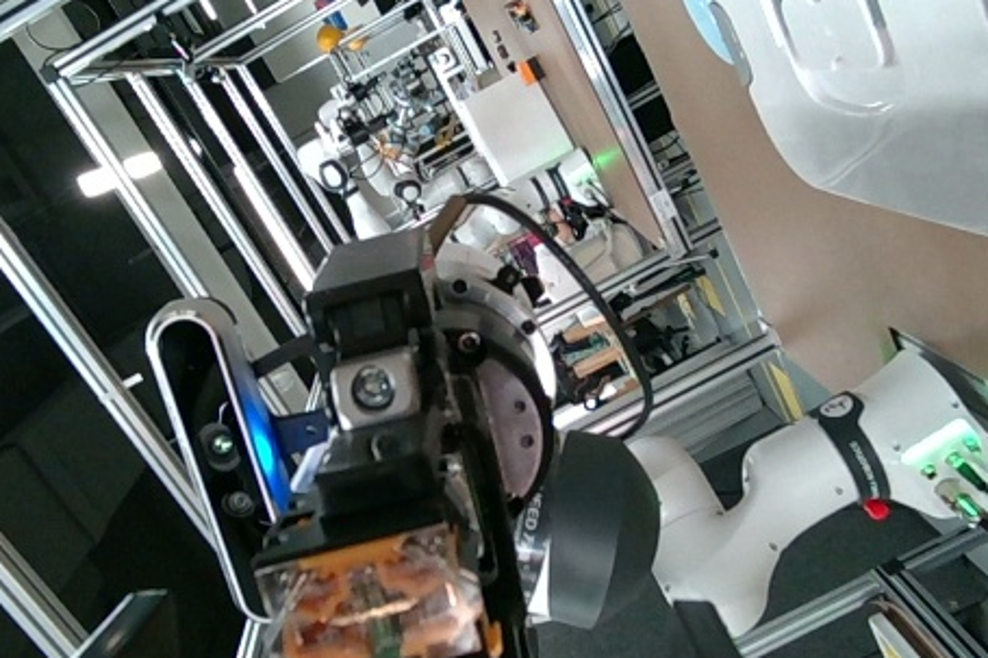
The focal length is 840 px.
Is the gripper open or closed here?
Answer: Can't tell from this view
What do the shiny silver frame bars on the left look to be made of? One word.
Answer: Metal
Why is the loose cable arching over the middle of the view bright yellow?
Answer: The cable arching over the middle is black, not yellow.
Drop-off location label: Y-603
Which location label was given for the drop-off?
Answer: The drop-off location label is Y-603.
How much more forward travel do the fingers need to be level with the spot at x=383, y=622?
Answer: 38 millimetres
